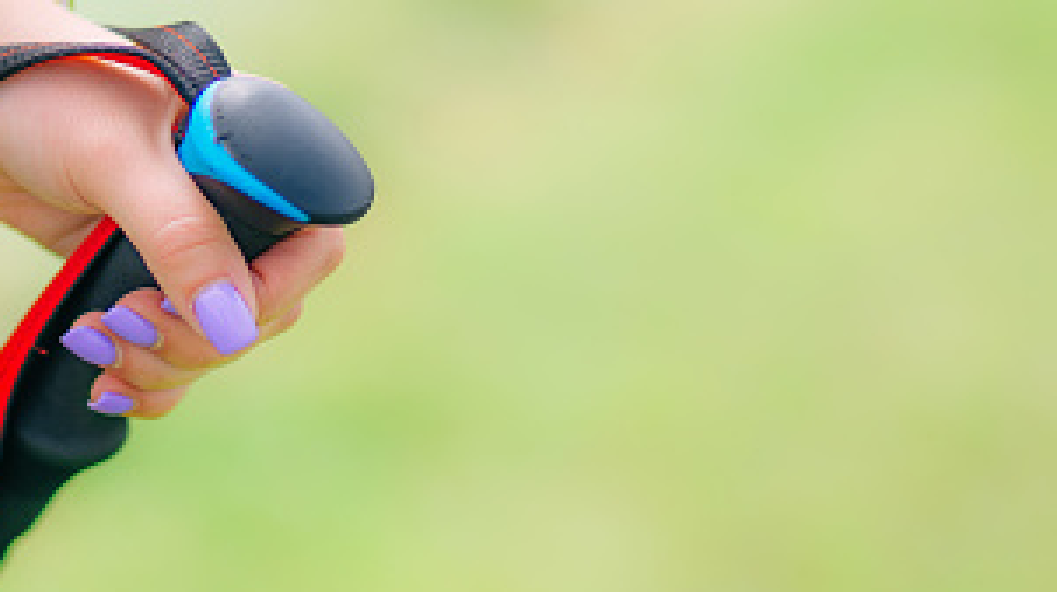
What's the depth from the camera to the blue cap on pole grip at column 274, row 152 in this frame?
26.8 inches
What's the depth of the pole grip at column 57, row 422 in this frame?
29.7 inches
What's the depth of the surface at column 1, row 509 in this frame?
30.7 inches
